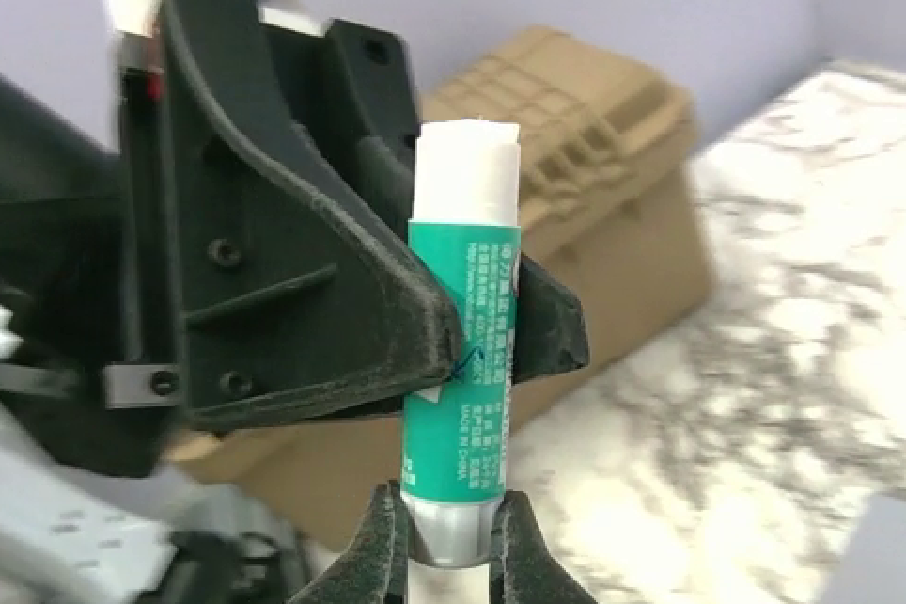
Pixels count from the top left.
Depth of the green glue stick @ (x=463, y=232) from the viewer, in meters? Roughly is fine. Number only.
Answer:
0.12
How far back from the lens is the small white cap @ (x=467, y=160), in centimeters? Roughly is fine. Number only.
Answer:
12
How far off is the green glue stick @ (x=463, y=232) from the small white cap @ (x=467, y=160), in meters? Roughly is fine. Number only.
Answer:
0.01
